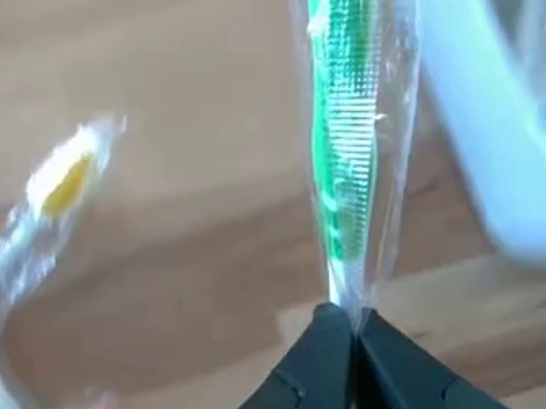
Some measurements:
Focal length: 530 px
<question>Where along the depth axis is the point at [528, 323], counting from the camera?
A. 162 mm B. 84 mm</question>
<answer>A</answer>
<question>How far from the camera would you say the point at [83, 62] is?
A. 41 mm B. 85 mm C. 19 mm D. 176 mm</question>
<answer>D</answer>
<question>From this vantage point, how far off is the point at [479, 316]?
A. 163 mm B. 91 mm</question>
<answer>A</answer>
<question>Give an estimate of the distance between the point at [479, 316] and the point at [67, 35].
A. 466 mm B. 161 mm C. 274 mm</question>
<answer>B</answer>
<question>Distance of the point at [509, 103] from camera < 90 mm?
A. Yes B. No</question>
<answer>B</answer>
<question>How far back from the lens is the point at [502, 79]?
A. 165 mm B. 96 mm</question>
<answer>A</answer>
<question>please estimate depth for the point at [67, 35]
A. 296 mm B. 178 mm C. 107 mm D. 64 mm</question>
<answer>B</answer>
